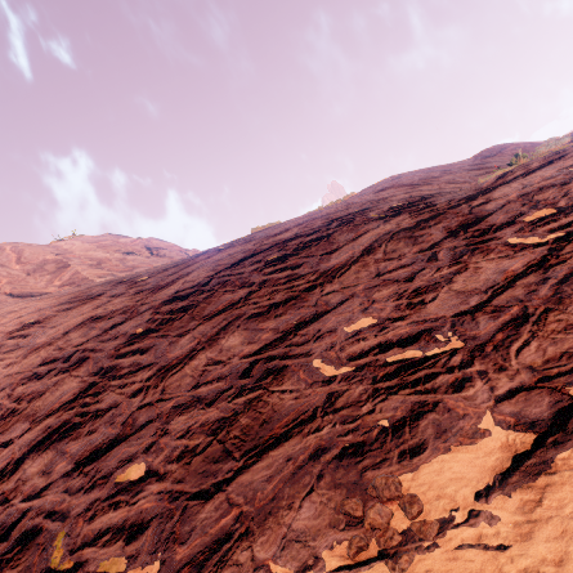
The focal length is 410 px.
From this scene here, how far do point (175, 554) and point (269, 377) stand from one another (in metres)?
2.11

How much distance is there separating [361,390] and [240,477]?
1301mm

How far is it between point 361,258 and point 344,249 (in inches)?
29.3

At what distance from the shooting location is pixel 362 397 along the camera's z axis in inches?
143

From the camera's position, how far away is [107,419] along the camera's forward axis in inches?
227

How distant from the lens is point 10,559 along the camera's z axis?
13.5ft

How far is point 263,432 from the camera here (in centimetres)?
392

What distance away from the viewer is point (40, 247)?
90.6 ft

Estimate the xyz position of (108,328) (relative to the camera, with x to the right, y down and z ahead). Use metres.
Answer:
(-3.67, 0.92, 8.84)

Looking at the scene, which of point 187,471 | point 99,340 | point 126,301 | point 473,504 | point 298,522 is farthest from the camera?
point 126,301

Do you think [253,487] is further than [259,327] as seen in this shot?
No

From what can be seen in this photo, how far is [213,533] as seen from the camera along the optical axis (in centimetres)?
300

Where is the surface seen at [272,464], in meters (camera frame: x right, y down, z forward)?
(-0.11, 1.51, 3.41)

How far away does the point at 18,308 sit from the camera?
13.3 m

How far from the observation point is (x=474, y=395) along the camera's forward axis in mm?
2890

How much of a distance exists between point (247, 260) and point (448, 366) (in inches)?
251

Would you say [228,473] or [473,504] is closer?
[473,504]

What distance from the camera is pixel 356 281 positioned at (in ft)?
20.3

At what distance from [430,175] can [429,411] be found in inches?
456

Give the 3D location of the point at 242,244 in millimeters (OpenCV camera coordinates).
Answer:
(-1104, -1077, 10985)

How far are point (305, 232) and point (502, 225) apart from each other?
467 centimetres

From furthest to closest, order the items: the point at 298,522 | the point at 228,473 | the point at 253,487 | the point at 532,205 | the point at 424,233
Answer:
the point at 424,233
the point at 532,205
the point at 228,473
the point at 253,487
the point at 298,522

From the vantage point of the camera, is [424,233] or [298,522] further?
[424,233]
